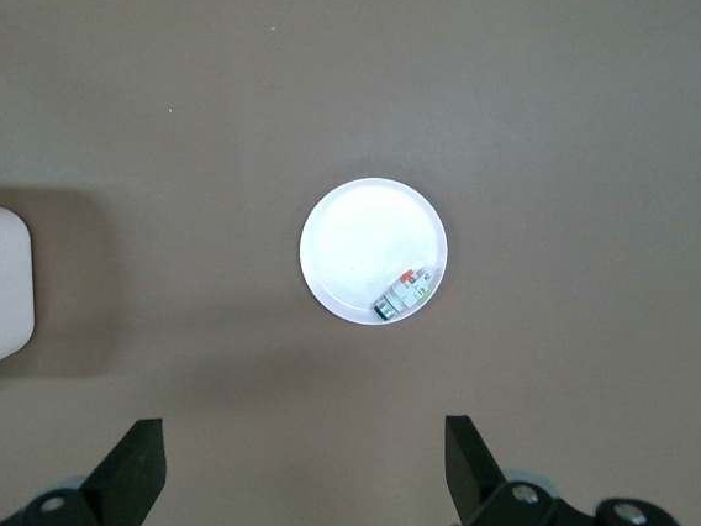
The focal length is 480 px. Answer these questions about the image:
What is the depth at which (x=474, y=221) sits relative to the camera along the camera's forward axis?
61.5cm

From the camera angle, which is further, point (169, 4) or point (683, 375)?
point (683, 375)

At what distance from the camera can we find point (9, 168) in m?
0.616

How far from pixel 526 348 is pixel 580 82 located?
13.56 inches

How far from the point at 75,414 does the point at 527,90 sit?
2.427 ft

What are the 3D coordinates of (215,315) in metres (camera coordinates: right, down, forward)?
(-0.180, 0.070, 0.633)

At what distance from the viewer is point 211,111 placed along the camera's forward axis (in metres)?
0.605

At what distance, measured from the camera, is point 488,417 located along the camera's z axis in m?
0.642

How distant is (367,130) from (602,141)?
11.66 inches

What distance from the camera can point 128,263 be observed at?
0.628m

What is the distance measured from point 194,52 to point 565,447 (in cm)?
71.0

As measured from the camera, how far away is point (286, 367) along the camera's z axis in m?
0.639

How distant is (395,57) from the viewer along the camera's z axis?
595mm

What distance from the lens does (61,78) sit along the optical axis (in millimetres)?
603

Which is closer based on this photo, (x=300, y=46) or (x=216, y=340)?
(x=300, y=46)

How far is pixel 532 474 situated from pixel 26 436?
69.8cm

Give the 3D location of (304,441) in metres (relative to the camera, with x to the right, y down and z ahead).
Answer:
(-0.063, 0.242, 0.650)

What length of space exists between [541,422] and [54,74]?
78.7cm

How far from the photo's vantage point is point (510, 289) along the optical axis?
0.624 m

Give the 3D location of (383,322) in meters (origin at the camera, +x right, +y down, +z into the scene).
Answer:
(0.041, 0.076, 0.611)

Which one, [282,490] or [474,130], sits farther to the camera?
[282,490]
